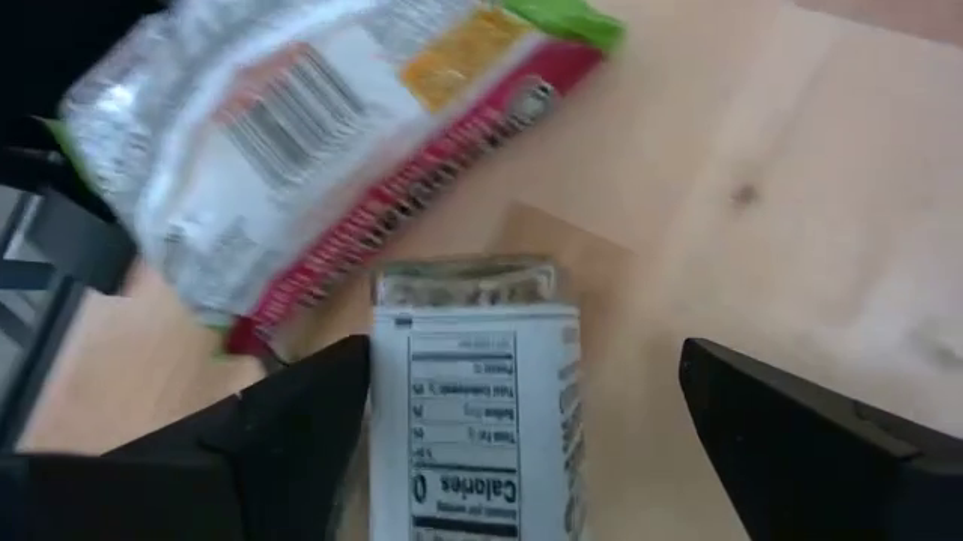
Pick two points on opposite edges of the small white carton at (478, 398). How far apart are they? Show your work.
Actual span ≈ 4.2 cm
Edges: (370, 398), (578, 398)
Span in pixels = 578 − 370 = 208 px
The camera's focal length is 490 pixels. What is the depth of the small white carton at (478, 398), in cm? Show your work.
Distance from the camera = focal length × actual span ÷ span in pixels = 490 × 4.2 ÷ 208 = 9.9 cm
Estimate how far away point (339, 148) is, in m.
0.12
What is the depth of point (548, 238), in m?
0.14
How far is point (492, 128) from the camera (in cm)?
12.7
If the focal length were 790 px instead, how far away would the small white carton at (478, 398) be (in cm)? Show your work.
Distance from the camera = focal length × actual span ÷ span in pixels = 790 × 4.2 ÷ 208 = 16.0 cm
